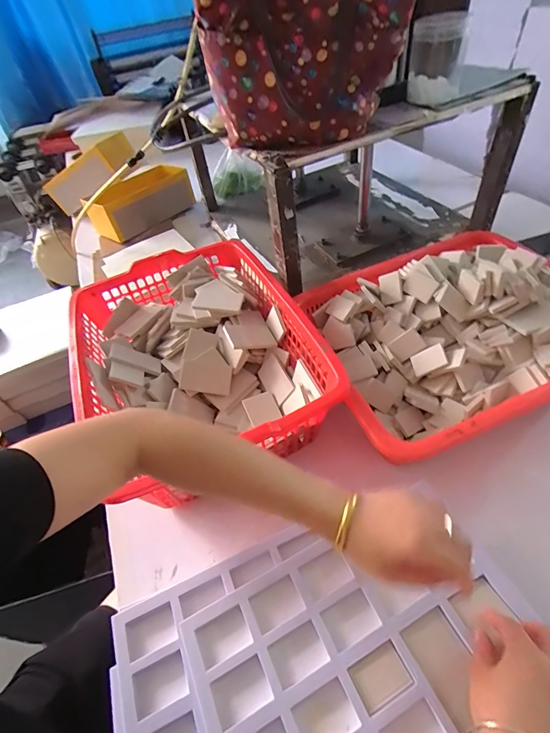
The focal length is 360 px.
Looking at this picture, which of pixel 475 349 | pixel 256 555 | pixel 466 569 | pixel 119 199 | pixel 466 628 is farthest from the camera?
pixel 119 199

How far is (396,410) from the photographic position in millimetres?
595

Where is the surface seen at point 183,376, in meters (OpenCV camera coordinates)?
(-0.161, 0.018, 0.640)

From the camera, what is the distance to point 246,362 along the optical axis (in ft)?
2.265

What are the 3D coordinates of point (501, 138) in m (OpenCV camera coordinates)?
(0.418, -0.422, 0.668)

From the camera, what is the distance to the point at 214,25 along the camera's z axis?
0.460m

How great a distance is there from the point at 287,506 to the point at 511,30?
1.316 meters

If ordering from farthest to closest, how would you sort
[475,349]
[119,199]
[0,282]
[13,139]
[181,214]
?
[0,282] → [13,139] → [181,214] → [119,199] → [475,349]

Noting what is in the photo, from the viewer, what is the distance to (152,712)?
37.1cm

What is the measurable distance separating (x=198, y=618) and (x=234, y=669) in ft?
0.207

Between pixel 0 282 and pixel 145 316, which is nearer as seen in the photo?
pixel 145 316

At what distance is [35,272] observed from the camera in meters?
2.355

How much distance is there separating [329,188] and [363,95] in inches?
20.92

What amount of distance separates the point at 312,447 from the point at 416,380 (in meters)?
0.217

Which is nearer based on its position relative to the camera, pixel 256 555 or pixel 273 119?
pixel 256 555

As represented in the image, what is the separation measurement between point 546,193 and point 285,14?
0.907m

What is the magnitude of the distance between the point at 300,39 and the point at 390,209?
1.750ft

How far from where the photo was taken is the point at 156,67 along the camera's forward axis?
2.104 meters

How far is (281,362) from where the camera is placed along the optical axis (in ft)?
2.182

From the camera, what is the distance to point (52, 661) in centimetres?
47.1

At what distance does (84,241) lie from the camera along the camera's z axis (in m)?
1.170

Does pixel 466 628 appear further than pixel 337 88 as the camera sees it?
No

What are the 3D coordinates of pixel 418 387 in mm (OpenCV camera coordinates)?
(244, 36, 613)
